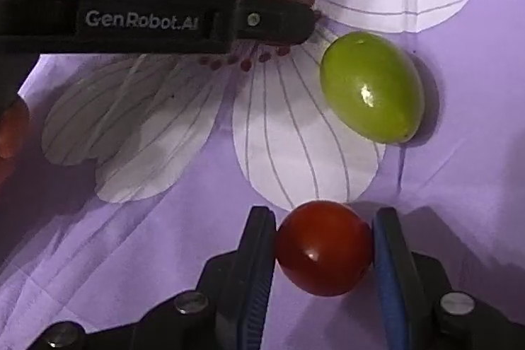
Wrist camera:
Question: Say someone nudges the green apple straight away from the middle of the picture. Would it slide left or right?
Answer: right

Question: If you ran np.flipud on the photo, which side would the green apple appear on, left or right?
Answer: right

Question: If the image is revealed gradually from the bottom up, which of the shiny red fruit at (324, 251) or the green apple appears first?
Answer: the shiny red fruit

